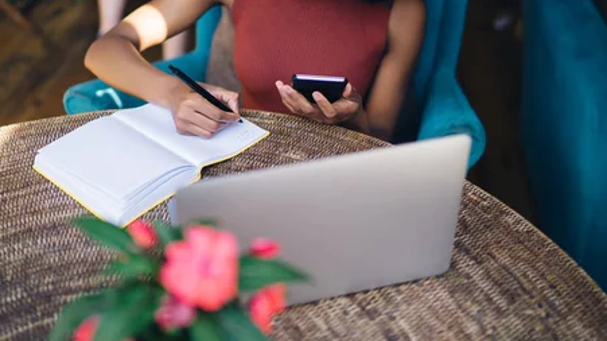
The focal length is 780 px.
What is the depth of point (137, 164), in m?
1.229
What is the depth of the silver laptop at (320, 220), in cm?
90.6
